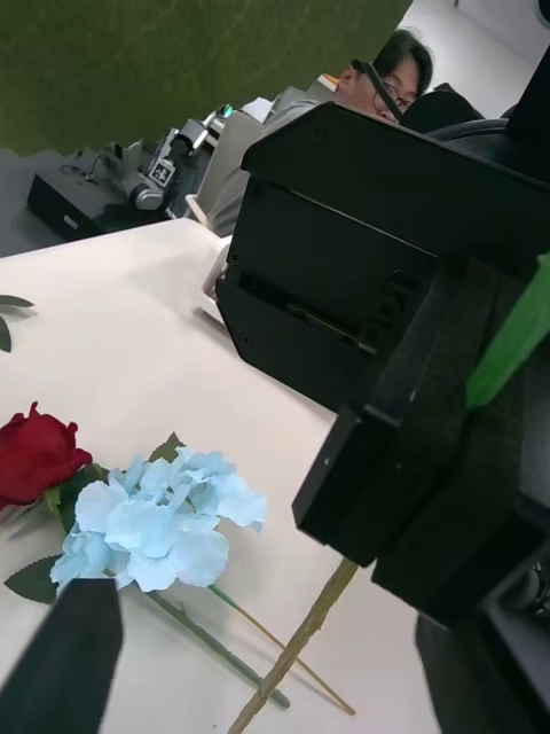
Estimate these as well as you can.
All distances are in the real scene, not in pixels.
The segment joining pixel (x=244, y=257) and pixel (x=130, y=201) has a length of 250.2 centimeters.
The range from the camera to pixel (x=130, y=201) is 234.9 centimeters.
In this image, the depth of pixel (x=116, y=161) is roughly 207.8 centimeters.
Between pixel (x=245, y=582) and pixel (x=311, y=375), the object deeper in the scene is pixel (x=245, y=582).
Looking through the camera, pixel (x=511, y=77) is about 501.0 centimeters away.
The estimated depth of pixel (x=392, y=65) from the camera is 97.9 centimeters.
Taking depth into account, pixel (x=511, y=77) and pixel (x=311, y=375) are 647.0 centimeters apart.
